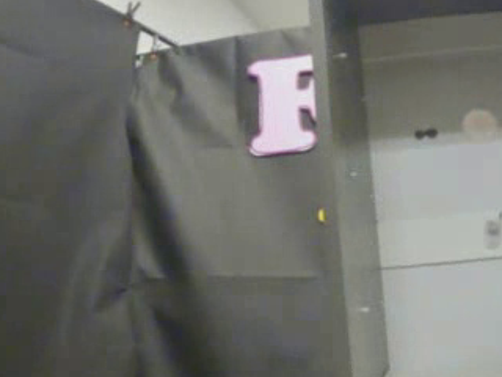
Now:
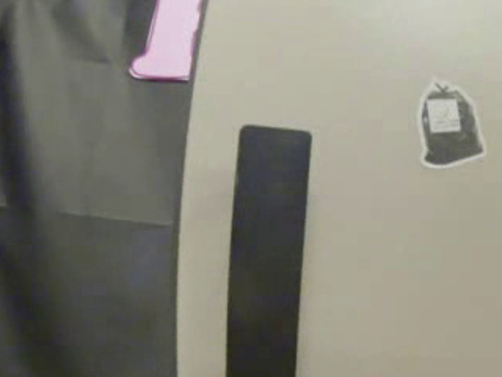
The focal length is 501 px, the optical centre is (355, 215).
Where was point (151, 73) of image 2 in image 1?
[269, 149]
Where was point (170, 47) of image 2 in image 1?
[281, 125]
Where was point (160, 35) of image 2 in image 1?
[270, 115]
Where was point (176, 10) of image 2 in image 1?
[278, 91]
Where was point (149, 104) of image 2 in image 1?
[274, 176]
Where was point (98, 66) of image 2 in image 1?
[222, 151]
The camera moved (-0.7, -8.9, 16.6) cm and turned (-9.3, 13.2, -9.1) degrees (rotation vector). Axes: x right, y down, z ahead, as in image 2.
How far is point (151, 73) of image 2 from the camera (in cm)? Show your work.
Match in image 1: (269, 149)
Lens distortion: too large to triangulate
Depth by eye: about 112.5 cm
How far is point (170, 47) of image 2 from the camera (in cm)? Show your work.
Match in image 1: (281, 125)
Lens distortion: too large to triangulate
Depth by eye: about 114.1 cm
